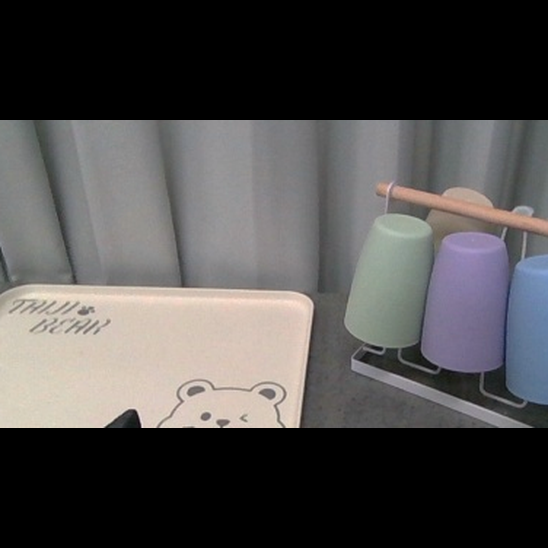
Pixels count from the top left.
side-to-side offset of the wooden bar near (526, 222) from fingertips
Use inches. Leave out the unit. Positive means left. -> -6.6
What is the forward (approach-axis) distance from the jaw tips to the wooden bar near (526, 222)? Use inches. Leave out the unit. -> 15.5
